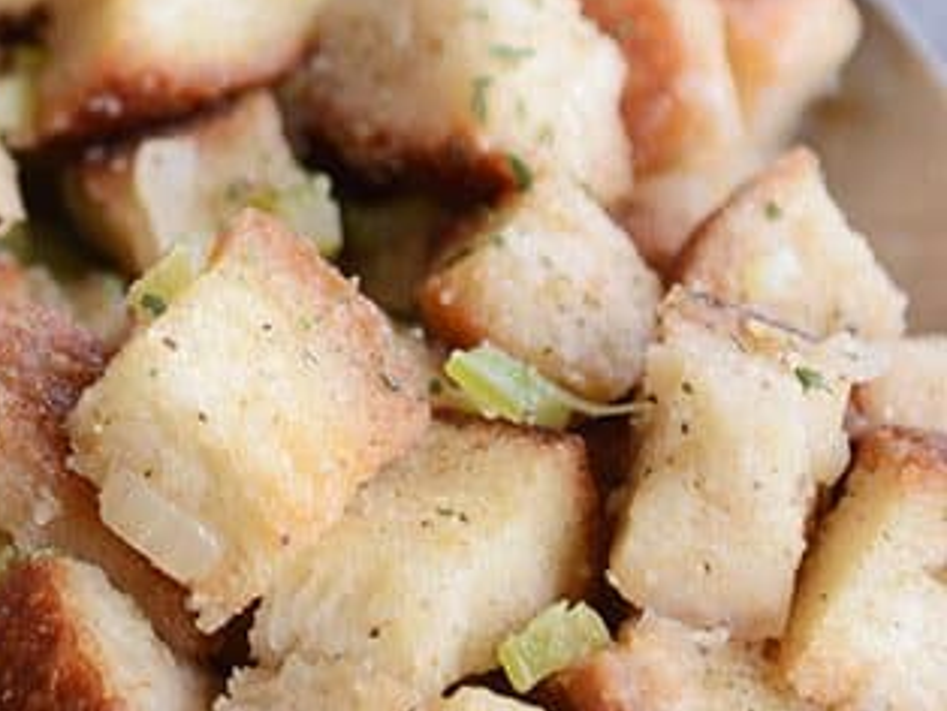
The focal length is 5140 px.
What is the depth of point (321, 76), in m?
0.452
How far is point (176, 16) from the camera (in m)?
0.441
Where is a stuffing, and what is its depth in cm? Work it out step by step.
Location: (245, 417)
Opposite edges: (158, 564), (330, 266)
Size in pixels = √((330 − 158)² + (564 − 266)²) = 344 px
True size ≈ 2.7 cm
Distance = focal length × true size ÷ size in pixels = 5140 × 2.7 ÷ 344 = 40.3 cm
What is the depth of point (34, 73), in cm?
45.5
